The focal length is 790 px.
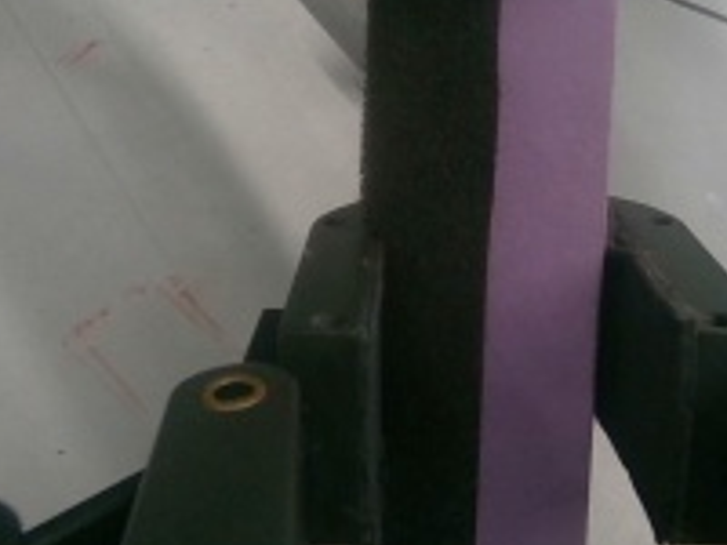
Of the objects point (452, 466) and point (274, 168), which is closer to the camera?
point (452, 466)

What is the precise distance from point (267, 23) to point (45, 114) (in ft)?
0.234

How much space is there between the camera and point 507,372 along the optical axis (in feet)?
0.290

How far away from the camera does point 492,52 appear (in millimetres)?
84

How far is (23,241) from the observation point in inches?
6.78

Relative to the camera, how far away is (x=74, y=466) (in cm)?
15.0

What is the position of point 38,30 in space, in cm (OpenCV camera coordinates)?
(-8.4, -6.3, 20.7)

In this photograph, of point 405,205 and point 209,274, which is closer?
point 405,205

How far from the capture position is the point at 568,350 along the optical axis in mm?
88

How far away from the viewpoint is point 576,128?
0.279ft

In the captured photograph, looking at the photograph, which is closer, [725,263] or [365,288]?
[365,288]

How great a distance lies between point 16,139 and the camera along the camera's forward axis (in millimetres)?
186

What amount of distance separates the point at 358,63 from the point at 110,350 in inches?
4.49

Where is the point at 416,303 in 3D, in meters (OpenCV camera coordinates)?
(0.006, 0.003, 0.089)

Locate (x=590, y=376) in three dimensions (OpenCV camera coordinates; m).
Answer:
(0.026, 0.012, 0.088)

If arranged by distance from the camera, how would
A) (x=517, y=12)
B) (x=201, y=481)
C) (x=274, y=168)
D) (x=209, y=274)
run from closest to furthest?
1. (x=201, y=481)
2. (x=517, y=12)
3. (x=209, y=274)
4. (x=274, y=168)

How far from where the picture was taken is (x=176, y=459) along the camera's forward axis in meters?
0.064

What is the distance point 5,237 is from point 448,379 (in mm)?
120

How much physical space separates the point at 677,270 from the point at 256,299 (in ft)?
0.368

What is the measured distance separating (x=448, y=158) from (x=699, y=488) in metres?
0.042

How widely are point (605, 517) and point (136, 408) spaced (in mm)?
101

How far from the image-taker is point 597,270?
8.7 cm

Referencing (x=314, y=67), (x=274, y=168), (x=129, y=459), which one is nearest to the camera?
(x=129, y=459)
